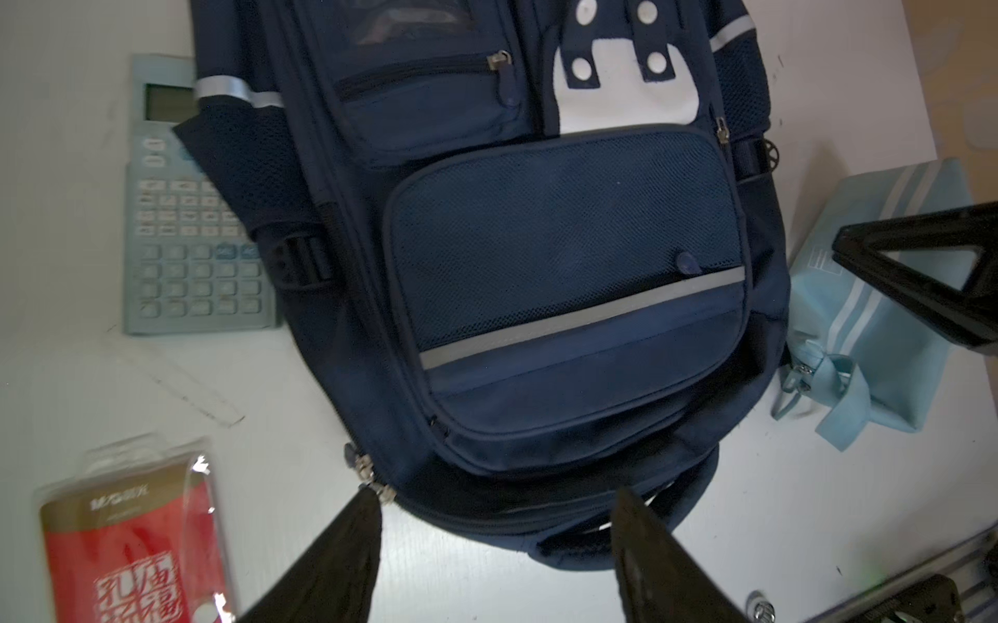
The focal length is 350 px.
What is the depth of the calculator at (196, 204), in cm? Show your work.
True size ≈ 16.7 cm
Edges: (191, 59), (201, 330)
Apparent size = √((201 - 191)² + (330 - 59)²) = 271 px
Distance from the camera = focal length × true size / apparent size = 350 × 16.7 / 271 = 21.6 cm
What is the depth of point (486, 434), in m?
0.20
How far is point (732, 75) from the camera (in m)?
0.29
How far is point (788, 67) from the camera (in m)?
0.38
